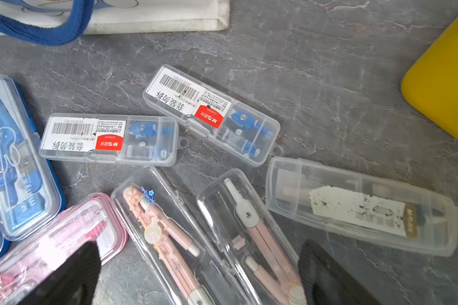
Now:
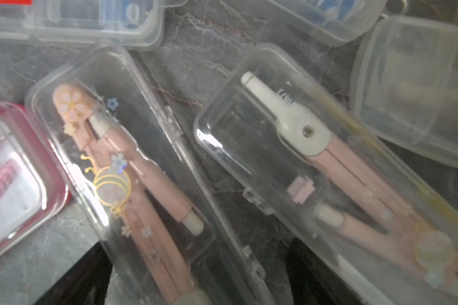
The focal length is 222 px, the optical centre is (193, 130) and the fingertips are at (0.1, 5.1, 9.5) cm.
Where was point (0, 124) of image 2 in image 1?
[98, 204]
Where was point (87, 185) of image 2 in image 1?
[139, 234]
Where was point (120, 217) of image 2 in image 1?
[156, 249]
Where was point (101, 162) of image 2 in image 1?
[146, 222]
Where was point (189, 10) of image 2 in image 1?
[188, 147]
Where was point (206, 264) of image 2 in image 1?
[202, 273]
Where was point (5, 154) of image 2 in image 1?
[100, 218]
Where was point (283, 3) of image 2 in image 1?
[226, 149]
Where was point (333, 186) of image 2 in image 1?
[255, 245]
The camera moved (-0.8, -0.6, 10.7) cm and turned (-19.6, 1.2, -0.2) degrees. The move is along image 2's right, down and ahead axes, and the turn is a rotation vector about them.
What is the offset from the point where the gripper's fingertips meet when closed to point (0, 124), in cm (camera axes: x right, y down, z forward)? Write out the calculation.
Same point in image 1: (98, 204)
Lens distortion: small
Without the rotation = (98, 204) rotated by (19.6, -1.2, 0.2) degrees = (97, 125)
Shift in x = 97 − 0 = 97 px
Pixels from centre = 97 − 193 = -96 px
Depth = (focal length × move right − pixels from centre × move ahead) / shift = (222 × (-0.8) − (-96) × 10.7) / 97 = (-177.6 − (-1027.2)) / 97 = 849.6 / 97 = 8.8 cm
Right of the camera = (x − centre x) × depth / focal length = (0 − 193) × 8.8 / 222 = -7.7 cm
Down from the camera = (y − centre y) × depth / focal length = (124 − 130) × 8.8 / 222 = -0.2 cm
Offset = (right, down, depth) − fingertips = (-7.7, -0.2, 8.8) − (0.1, 5.1, 9.5) = (-7.8, -5.3, -0.7) cm
Between the fingers? no
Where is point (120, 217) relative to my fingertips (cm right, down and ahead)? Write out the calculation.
Same point in image 1: (156, 249)
Lens distortion: small, but non-square pixels can throw off triangulation
Estimated depth ≈ 8.8 cm
Right of the camera ≈ -2.9 cm
Down from the camera ≈ 3.2 cm
Offset = (right, down, depth) − fingertips = (-2.9, 3.2, 8.8) − (0.1, 5.1, 9.5) = (-3.0, -1.9, -0.7) cm
Between the fingers? no
